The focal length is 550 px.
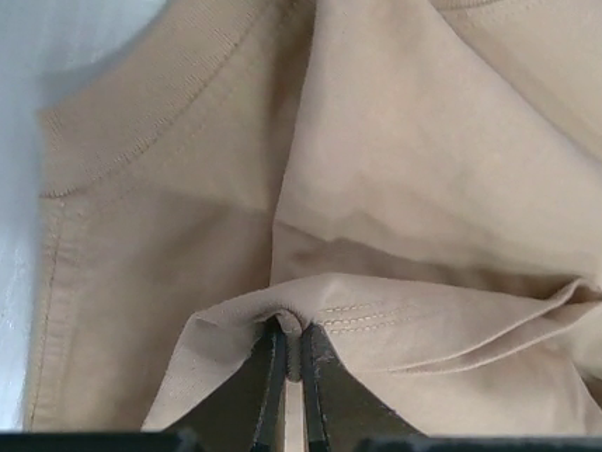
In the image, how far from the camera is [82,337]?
166 millimetres

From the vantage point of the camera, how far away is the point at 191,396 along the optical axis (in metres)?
0.17

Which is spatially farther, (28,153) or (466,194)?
(466,194)

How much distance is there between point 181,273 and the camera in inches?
6.66

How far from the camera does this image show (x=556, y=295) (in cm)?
22.0

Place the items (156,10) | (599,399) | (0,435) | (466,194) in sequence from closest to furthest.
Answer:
(0,435)
(156,10)
(466,194)
(599,399)

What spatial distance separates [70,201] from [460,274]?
0.446 feet

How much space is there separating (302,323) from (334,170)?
49mm

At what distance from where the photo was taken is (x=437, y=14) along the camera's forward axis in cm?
15.5

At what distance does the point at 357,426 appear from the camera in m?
0.08

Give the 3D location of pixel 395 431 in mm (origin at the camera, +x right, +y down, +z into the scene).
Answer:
(13, 30, 78)

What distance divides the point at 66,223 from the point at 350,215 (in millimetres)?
84

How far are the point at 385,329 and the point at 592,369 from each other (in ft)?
0.44

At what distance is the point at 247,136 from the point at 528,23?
9.3 cm

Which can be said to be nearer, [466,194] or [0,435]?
[0,435]

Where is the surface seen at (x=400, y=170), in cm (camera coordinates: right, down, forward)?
(3.1, -1.7, 17.8)

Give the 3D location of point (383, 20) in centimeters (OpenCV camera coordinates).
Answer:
(2.1, -5.4, 15.1)

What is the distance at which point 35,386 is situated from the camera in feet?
0.56

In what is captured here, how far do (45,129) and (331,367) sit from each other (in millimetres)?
99

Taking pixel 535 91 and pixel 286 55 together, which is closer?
pixel 286 55

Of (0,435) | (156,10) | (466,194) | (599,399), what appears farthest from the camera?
(599,399)

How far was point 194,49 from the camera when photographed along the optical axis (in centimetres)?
15.2

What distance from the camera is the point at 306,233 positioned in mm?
177
